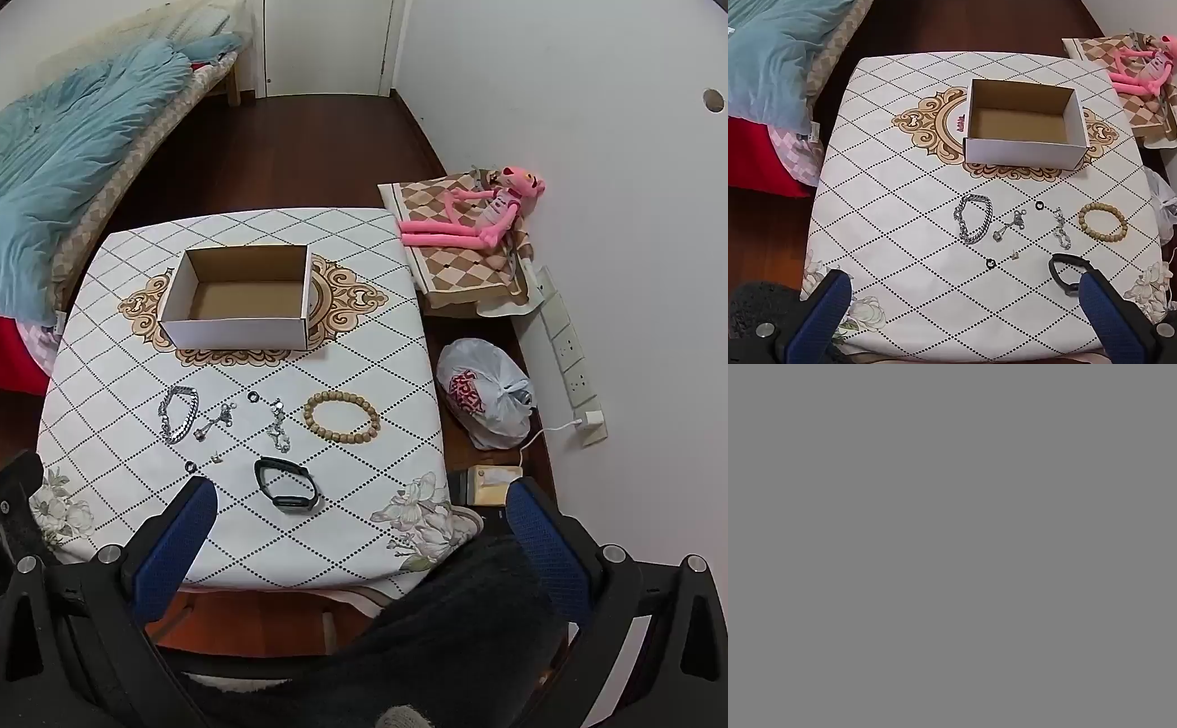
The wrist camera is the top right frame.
depth at the spot at x=832, y=284 (cm): 9.3
relative depth the spot at x=755, y=143 wrt the spot at x=1099, y=257 (cm): 16.6
measured depth of the table at x=916, y=290 (cm): 35.3
spatial distance the black wristband at x=1064, y=274 to the table at x=916, y=290 (cm): 20.8
the black wristband at x=1064, y=274/the spot at x=891, y=37 farther from lens: spot at x=891, y=37
depth reading for the spot at x=1162, y=164 (cm): 83.0
